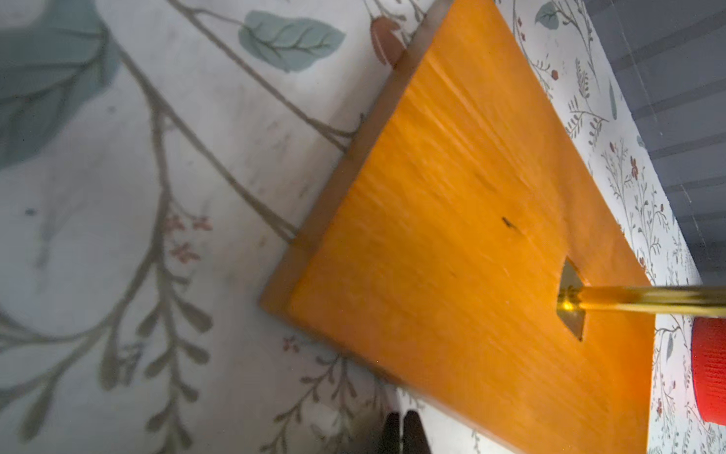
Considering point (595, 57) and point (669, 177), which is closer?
point (595, 57)

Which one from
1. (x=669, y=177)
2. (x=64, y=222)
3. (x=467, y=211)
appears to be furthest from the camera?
(x=669, y=177)

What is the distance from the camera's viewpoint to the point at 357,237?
2.89 inches

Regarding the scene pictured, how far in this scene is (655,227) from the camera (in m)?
0.270

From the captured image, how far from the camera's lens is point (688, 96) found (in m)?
0.272

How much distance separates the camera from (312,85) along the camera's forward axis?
0.314 ft

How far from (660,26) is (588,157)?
0.154 m

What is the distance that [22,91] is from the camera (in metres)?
0.065

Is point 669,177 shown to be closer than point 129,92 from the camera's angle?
No

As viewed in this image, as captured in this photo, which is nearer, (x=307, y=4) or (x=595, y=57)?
(x=307, y=4)

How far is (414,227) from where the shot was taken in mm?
83

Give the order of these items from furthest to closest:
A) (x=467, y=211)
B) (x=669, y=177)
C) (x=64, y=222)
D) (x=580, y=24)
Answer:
1. (x=669, y=177)
2. (x=580, y=24)
3. (x=467, y=211)
4. (x=64, y=222)

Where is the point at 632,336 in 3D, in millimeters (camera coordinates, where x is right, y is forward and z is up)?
(142, 155, -54)

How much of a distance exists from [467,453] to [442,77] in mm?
119

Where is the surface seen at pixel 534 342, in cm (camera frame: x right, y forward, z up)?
(6.0, 10.7, -3.7)

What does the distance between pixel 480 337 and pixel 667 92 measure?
1.125ft

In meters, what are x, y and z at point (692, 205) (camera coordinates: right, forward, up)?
(0.391, 0.348, 0.024)

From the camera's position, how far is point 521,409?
0.326 ft

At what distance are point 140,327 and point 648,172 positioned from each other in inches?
14.66

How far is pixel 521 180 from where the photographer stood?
4.43 inches

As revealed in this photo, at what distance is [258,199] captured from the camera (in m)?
0.084

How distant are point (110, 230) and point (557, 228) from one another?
0.449ft

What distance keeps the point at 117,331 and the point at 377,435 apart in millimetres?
68
